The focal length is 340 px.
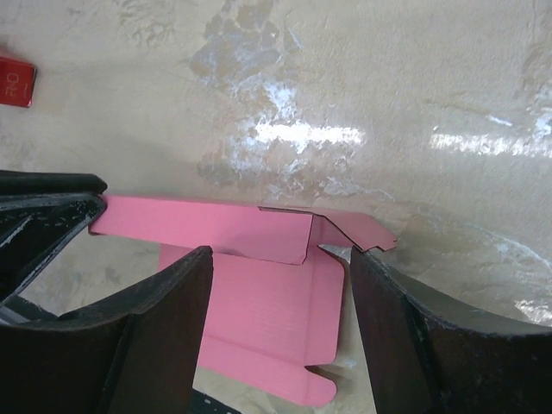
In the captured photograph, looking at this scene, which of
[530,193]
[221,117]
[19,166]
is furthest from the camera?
[19,166]

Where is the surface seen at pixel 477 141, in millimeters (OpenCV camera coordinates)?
(103, -38, 178)

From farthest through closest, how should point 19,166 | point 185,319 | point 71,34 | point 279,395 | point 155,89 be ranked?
point 19,166 > point 71,34 > point 155,89 > point 279,395 > point 185,319

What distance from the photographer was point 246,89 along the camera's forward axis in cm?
24.5

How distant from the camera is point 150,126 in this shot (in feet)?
0.966

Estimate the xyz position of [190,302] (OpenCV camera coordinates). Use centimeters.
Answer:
(-3.1, 3.1, 11.5)

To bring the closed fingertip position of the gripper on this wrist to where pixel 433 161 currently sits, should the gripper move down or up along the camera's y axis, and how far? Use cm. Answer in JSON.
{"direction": "up", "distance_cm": 4.6}

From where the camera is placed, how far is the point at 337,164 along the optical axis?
21.5 centimetres

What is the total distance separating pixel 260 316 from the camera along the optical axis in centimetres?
24.4

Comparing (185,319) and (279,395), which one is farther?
(279,395)

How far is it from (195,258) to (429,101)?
0.499 ft

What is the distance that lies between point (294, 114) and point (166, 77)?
128 millimetres

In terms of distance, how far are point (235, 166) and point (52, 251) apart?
5.06 inches

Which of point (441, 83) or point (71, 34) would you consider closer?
point (441, 83)

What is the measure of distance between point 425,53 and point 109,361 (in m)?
0.204

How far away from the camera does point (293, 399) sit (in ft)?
0.758

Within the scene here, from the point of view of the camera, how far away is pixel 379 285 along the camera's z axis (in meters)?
0.103

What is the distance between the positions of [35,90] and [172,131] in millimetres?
225

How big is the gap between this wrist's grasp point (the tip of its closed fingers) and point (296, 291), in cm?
9.0

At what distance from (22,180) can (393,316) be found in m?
0.210

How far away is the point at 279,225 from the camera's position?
13.8 cm

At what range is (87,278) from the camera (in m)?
0.349

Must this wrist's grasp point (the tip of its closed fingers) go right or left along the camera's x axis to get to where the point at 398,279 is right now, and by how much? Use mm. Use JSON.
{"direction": "right", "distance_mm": 36}

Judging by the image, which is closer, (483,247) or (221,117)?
(483,247)

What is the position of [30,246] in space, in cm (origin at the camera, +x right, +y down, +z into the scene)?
(-14.5, 2.0, 19.3)

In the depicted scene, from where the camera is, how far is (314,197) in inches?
8.82

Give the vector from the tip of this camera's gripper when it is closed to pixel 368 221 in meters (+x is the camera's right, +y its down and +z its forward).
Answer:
(0.050, -0.013, 0.043)
